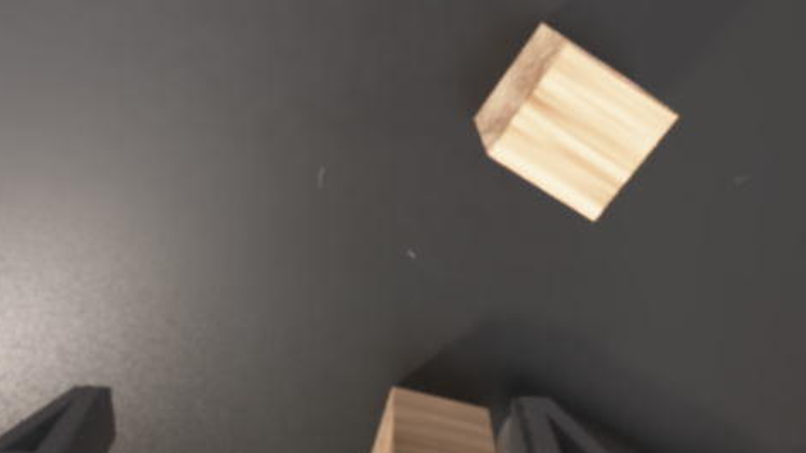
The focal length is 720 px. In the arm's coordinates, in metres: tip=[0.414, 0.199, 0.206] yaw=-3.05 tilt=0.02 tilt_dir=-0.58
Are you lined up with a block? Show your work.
Block: at (569, 123)
Going straight down, the gripper lands at: (356, 148)
Offset right in the image ~ 0.062 m
Offset up in the image ~ 0.022 m
Image right, in the arm's axes = (cos(yaw), sin(yaw)) = (cos(-3.05), sin(-3.05)) = (-0.996, -0.091)
Image up, in the arm's axes = (-sin(yaw), cos(yaw)) = (0.091, -0.996)
Move = offset right * image right + offset up * image up = 0.062 * (-0.996, -0.091) + 0.022 * (0.091, -0.996) = (-0.060, -0.028) m
Target = tip + move = (0.414, 0.199) + (-0.060, -0.028) = (0.354, 0.171) m
Distance to move = sqrt((-0.060)**2 + (-0.028)**2) = 0.066 m
Lined up (within 0.02 m)? 0.066 >= 0.02, so no
